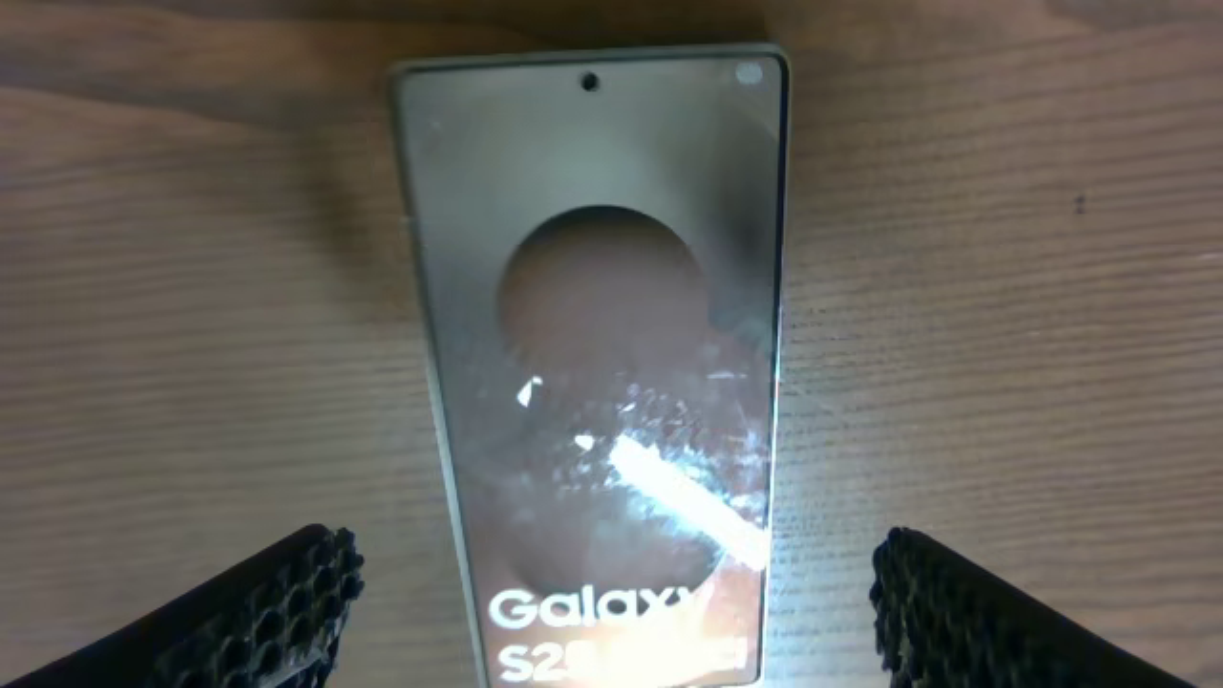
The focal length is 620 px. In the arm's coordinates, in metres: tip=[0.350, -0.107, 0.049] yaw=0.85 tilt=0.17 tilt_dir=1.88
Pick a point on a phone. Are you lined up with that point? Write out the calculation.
Phone: pixel (595, 344)
Where the gripper would land: (593, 424)
Error right in the image ≈ 0.001 m
Error up in the image ≈ 0.019 m
Image right, in the arm's axes = (cos(yaw), sin(yaw)) = (cos(0.85), sin(0.85)) = (0.660, 0.751)
Image up, in the arm's axes = (-sin(yaw), cos(yaw)) = (-0.751, 0.660)
Move = error right × image right + error up × image up = 0.001 × (0.660, 0.751) + 0.019 × (-0.751, 0.660) = (-0.014, 0.013) m
Goal = tip + move = (0.350, -0.107) + (-0.014, 0.013) = (0.336, -0.094) m
Length of the move = √((-0.014)² + 0.013²) = 0.019 m
Lined up (within 0.02 m)? 0.019 < 0.02, so yes
